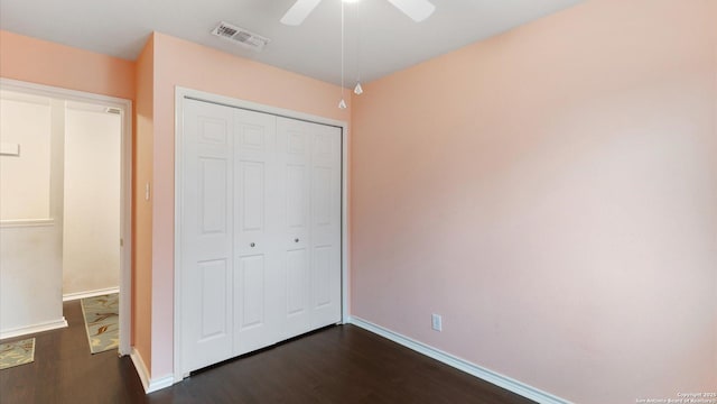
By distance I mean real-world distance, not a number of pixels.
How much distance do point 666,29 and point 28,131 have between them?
5397mm

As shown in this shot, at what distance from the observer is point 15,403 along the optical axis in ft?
6.68

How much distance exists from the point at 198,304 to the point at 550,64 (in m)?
2.96

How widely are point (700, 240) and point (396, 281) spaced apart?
2.02 metres

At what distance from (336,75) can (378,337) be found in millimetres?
2532

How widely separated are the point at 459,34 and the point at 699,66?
1.30 meters

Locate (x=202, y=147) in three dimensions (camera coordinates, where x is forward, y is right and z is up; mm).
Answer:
(2463, -1195, 416)

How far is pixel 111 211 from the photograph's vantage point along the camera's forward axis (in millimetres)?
4477

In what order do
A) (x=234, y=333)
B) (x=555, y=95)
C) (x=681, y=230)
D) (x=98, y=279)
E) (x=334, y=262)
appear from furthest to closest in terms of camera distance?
1. (x=98, y=279)
2. (x=334, y=262)
3. (x=234, y=333)
4. (x=555, y=95)
5. (x=681, y=230)

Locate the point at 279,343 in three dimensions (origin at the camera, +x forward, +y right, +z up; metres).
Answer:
(2.91, -0.71, -1.28)

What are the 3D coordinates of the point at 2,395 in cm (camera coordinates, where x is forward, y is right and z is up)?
(211, -233, -127)

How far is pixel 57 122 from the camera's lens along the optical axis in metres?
3.46

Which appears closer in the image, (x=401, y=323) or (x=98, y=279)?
(x=401, y=323)

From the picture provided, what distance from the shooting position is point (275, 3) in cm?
192

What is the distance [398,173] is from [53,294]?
3.76 m

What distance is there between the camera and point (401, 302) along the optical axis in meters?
2.95

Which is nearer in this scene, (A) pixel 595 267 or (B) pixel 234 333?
(A) pixel 595 267

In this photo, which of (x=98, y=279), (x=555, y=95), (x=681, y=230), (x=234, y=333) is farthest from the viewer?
(x=98, y=279)

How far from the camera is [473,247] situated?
243 centimetres

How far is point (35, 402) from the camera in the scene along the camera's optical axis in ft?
6.75

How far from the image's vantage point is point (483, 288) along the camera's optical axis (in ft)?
7.80

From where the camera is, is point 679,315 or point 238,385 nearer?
point 679,315

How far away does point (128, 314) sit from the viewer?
106 inches
